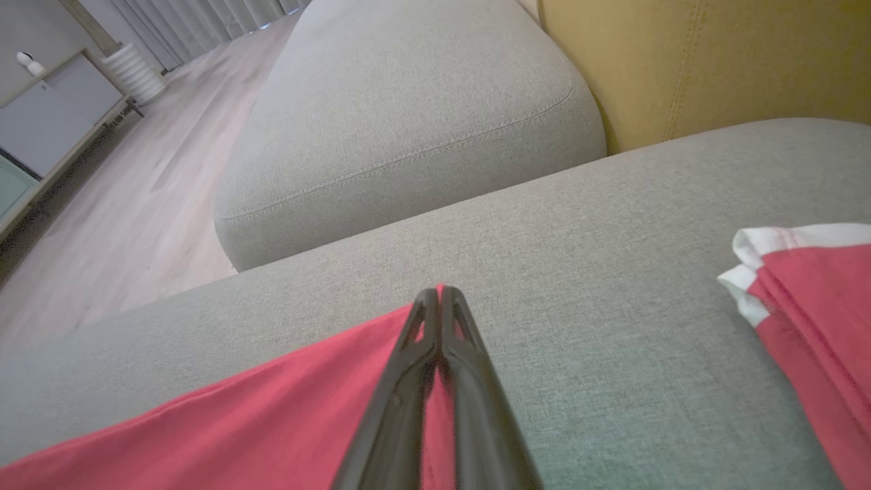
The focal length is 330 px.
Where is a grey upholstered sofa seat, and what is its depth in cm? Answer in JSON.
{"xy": [424, 107], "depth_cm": 41.4}
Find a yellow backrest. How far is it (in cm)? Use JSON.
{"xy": [694, 65], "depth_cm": 29.3}
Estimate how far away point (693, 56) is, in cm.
28.8
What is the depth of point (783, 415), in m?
0.13
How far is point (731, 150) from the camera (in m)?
0.24
